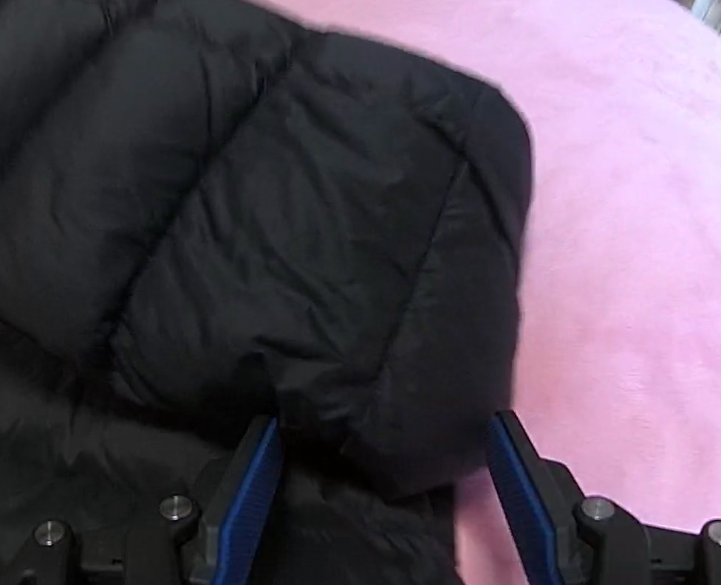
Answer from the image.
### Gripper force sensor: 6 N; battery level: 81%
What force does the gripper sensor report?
The gripper force sensor reports 6 N.

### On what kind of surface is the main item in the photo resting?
It is resting on a soft-looking pink surface.

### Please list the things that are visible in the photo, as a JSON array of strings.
["black quilted puffy garment", "pink soft-looking surface", "two black gripper jaws with blue pads"]

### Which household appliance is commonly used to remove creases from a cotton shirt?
A clothes iron

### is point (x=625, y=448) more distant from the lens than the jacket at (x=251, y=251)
yes

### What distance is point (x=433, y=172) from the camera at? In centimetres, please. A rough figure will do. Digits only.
13

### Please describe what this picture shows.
The picture shows a black, quilted, puffy garment lying on a pink, soft-looking surface, with the two jaws of a gripper at the bottom edge.

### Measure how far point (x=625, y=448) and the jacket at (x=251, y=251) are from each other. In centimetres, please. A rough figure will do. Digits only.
15

